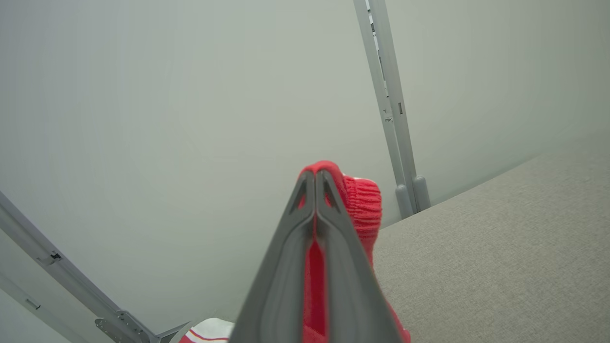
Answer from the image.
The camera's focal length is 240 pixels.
How far into the scene is the spot at column 257, row 231, counting from the camera, in millimetres? A rough figure will do.
Answer: The camera is 734 millimetres from the spot at column 257, row 231.
Estimate the camera's range to the spot at column 137, row 258. Give it in millimetres. A rough figure will do.
Answer: Looks like 688 millimetres.
Tell which is farther away: the spot at column 42, row 113 or the spot at column 487, row 231.
Answer: The spot at column 42, row 113, by depth.
what is distance of the spot at column 318, row 129 to the camera
Give it in millimetres. A rough figure will do.
Answer: Close to 651 millimetres.
Straight-line distance, the spot at column 42, row 113 to the spot at column 318, row 129, in millimetres? A rough figure will do.
Answer: Approximately 643 millimetres.
How much distance separates the camera from the spot at column 113, row 197, in millimetres? A rough figure will do.
Answer: Its depth is about 609 millimetres.
Give the 3D distance separating the spot at column 487, row 231 and the spot at column 137, row 258. Give it in millimetres. A rough figure will do.
Answer: About 858 millimetres apart.
